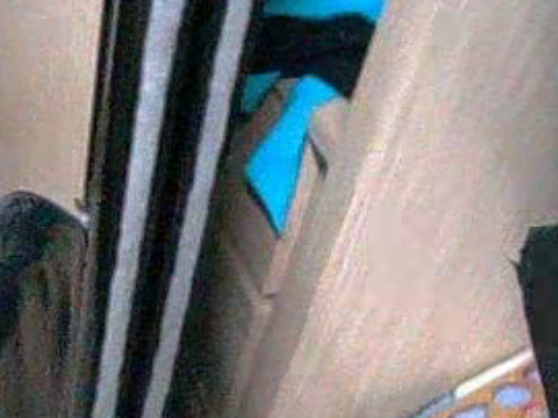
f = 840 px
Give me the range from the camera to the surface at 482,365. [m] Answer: 0.614 metres
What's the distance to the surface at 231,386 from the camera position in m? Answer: 0.566 metres
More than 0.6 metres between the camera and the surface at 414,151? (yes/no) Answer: No
